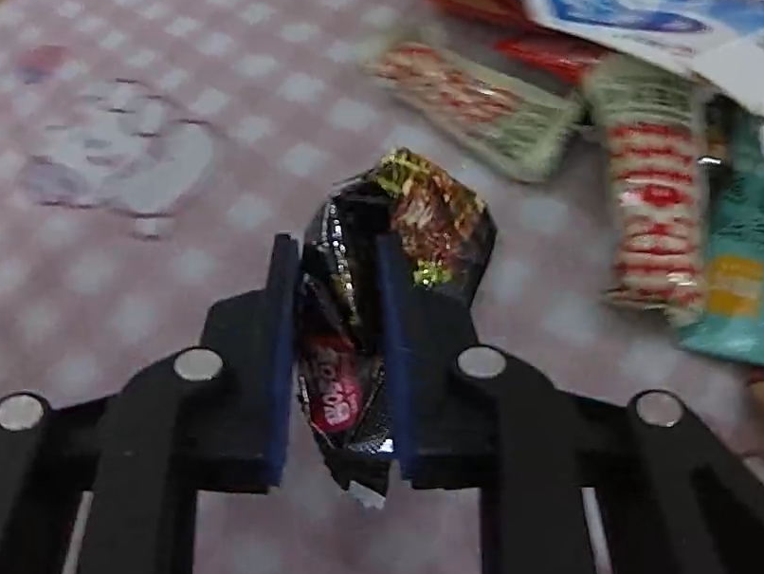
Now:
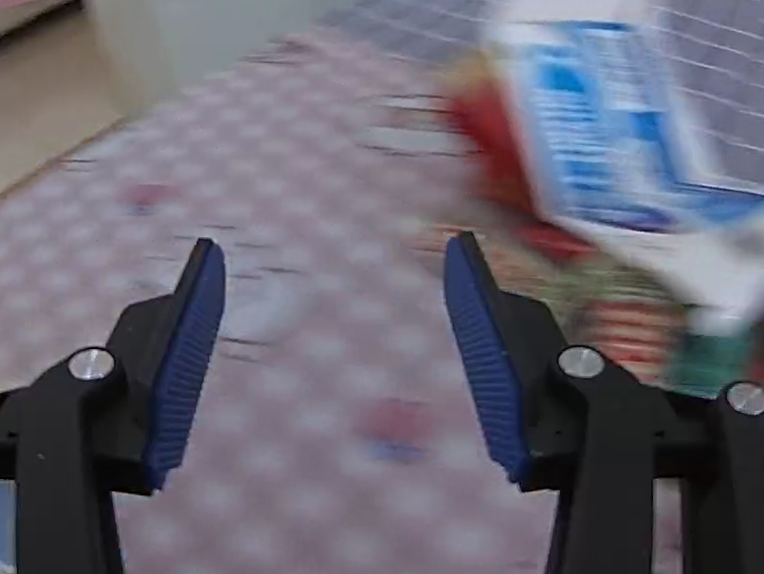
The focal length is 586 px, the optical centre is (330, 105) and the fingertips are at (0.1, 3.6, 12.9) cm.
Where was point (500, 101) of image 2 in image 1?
out of view
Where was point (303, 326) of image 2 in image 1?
[222, 189]
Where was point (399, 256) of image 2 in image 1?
[344, 90]
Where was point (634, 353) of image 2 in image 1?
[662, 191]
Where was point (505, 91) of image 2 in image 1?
out of view
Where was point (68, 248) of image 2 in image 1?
out of view
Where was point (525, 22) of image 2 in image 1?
out of view
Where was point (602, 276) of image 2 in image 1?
[611, 86]
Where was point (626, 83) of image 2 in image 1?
out of view
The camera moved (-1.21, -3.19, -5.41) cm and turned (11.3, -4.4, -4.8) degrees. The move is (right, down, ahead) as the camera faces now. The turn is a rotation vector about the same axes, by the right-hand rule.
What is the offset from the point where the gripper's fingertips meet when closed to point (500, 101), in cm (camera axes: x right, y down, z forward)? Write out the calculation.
In image 1: out of view, so can't triangulate
Depth ≈ 24.7 cm
Right of the camera ≈ 7.4 cm
Down from the camera ≈ -0.2 cm
Offset = (right, down, depth) - fingertips = (7.4, -0.2, 24.7) - (0.1, 3.6, 12.9) = (7.3, -3.8, 11.8) cm
Would the fingertips close on that exact spot? no
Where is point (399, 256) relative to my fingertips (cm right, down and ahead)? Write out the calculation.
In image 1: (344, 90)
Lens distortion: too large to triangulate
Depth ≈ 25.8 cm
Right of the camera ≈ 3.1 cm
Down from the camera ≈ 6.8 cm
Offset = (right, down, depth) - fingertips = (3.1, 6.8, 25.8) - (0.1, 3.6, 12.9) = (3.0, 3.2, 12.9) cm
Would the fingertips close on that exact spot? no
